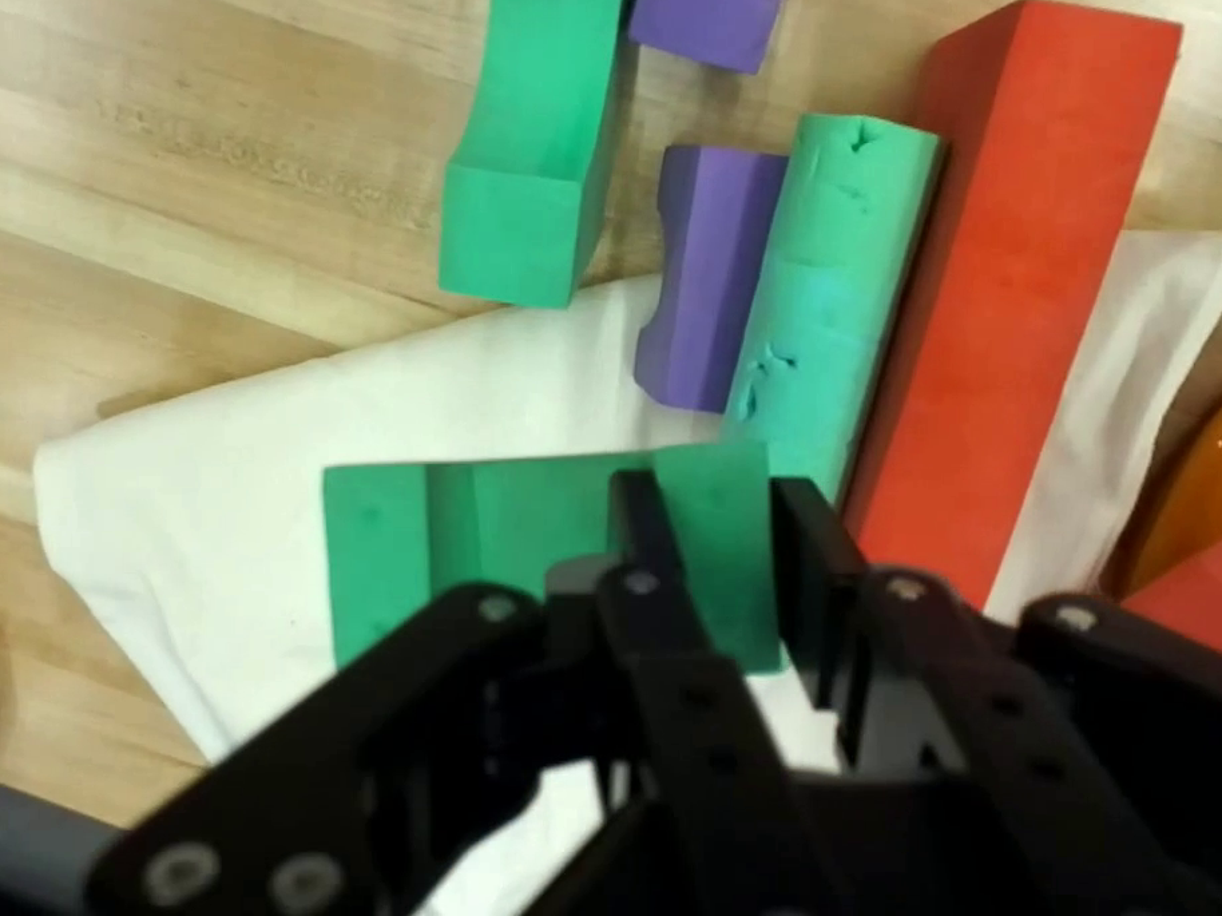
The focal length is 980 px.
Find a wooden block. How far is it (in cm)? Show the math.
Position in the image: (854, 191)
Opposite edges: (758, 283), (889, 318)
Apparent size = √((889 - 758)² + (318 - 283)²) = 136 px
Real size ≈ 3.3 cm
Distance from the camera = focal length · real size / apparent size = 980 · 3.3 / 136 = 23.8 cm
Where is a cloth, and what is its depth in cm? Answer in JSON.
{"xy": [177, 490], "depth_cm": 36.3}
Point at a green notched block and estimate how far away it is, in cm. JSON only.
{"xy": [534, 158], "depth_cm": 25.8}
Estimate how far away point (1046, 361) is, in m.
0.232
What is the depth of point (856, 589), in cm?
13.1
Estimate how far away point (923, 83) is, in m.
0.290
